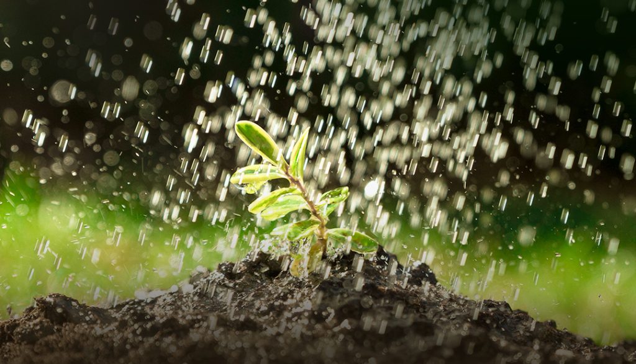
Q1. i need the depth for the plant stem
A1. Roughly 42.8 cm.

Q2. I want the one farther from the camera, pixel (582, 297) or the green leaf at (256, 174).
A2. Pixel (582, 297).

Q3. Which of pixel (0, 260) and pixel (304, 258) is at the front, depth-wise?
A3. Pixel (304, 258).

